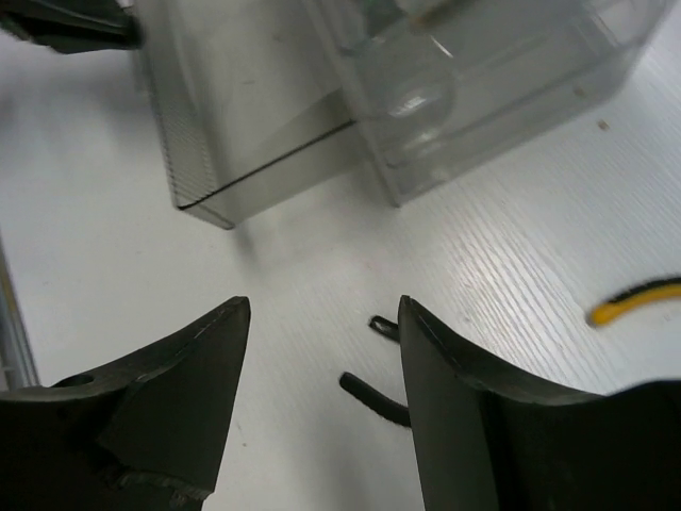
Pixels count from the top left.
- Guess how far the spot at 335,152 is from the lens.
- about 0.322 m
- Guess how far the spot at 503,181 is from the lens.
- about 0.282 m
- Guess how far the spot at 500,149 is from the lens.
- about 0.285 m
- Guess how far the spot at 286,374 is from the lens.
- about 0.297 m
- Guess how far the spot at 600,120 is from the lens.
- about 0.272 m
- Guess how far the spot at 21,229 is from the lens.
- about 0.403 m
